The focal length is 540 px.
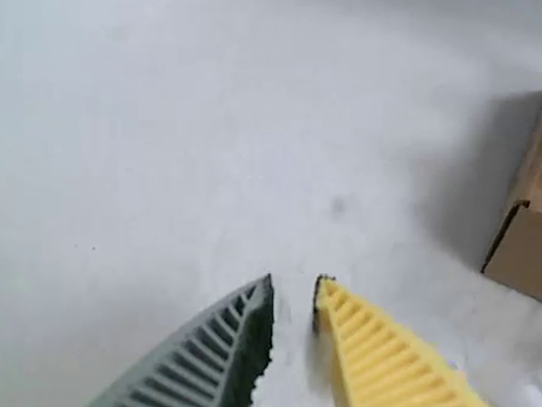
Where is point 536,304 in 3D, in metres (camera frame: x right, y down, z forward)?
(0.110, 0.042, 0.222)

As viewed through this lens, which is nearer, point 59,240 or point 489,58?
point 59,240

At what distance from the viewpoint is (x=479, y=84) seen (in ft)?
1.034

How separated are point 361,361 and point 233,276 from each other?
5.19 inches

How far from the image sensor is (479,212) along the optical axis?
0.253m

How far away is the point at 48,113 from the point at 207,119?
82 mm

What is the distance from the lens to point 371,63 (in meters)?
0.327

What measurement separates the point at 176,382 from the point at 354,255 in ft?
0.501

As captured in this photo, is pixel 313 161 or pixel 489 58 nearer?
pixel 313 161

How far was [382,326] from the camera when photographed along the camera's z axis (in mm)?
111

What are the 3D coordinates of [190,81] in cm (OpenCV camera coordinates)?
(-4.6, -7.0, 31.2)

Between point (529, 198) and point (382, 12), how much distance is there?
215 mm

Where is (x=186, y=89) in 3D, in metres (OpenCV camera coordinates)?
(-0.047, -0.064, 0.307)

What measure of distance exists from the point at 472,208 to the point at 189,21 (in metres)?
0.215

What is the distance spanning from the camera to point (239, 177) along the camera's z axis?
10.45 inches

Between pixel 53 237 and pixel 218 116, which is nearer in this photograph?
pixel 53 237

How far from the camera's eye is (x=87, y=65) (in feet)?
1.045

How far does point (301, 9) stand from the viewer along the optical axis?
0.365 m

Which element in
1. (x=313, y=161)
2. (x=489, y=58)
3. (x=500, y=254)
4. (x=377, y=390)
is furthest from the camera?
(x=489, y=58)

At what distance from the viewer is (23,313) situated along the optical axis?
0.220m

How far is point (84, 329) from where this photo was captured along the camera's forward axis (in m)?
0.216

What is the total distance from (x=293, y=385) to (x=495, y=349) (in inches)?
3.15

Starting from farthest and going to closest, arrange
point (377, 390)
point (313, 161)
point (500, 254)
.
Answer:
point (313, 161), point (500, 254), point (377, 390)
